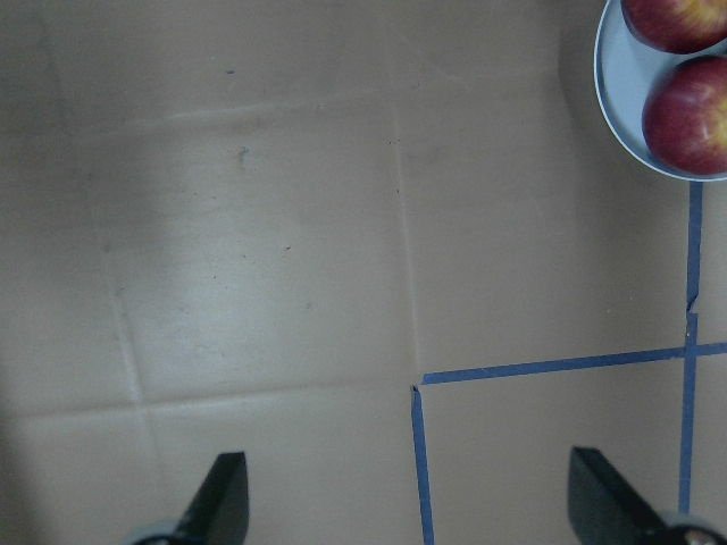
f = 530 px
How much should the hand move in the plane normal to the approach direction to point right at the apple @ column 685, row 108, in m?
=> 0.193 m to the right, 0.146 m up
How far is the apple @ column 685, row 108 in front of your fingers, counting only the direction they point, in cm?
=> around 19.8 cm
